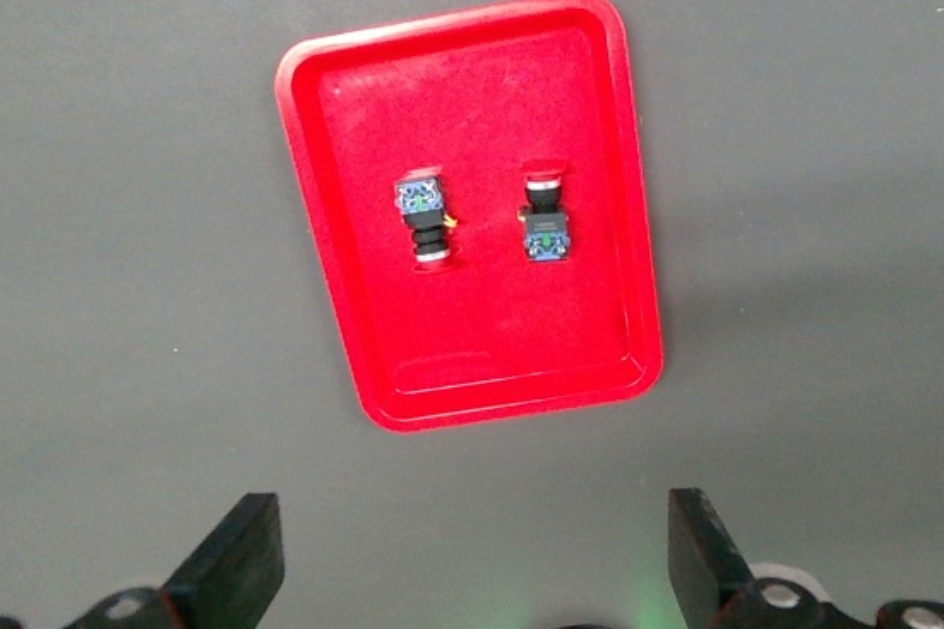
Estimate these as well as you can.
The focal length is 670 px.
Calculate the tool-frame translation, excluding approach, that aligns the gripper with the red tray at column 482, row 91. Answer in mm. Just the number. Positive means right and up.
(-19, 181)

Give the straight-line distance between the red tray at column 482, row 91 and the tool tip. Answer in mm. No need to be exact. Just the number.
417

